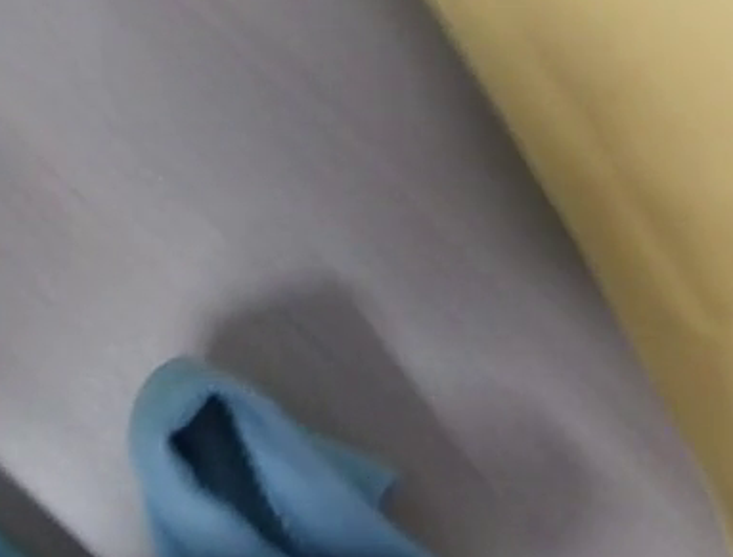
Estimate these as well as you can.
<question>What's the depth of pixel <272, 230> in this frame? (in millimetres) Roughly is fine. Say it as you would aloud.</question>
<answer>One hundred fifty millimetres</answer>
<question>Estimate the real-world distance between the mustard-yellow cloth at <701, 52> and pixel <272, 230>. (in millimetres) Roughly is fine. Say it as you would aloud.</question>
<answer>Eighty-three millimetres</answer>
<question>What depth does the camera see the mustard-yellow cloth at <701, 52> at? (in millimetres) Roughly is fine. Say it as you would aloud.</question>
<answer>One hundred eight millimetres</answer>
<question>how far away is pixel <599, 198> from the camera in this shot
(in millimetres) Roughly is fine. Say it as you would aloud.</question>
<answer>One hundred twenty millimetres</answer>
<question>I'm wondering how far pixel <712, 98> is from pixel <425, 62>. (in millimetres) Roughly is fine. Say it as you would aloud.</question>
<answer>Fifty-six millimetres</answer>
<question>Is distance camera to pixel <399, 316> smaller than 320 millimetres?</question>
<answer>Yes</answer>
<question>Let me know the depth of pixel <98, 242>. (in millimetres) Roughly is fine. Say it as you would aloud.</question>
<answer>One hundred fifty-four millimetres</answer>
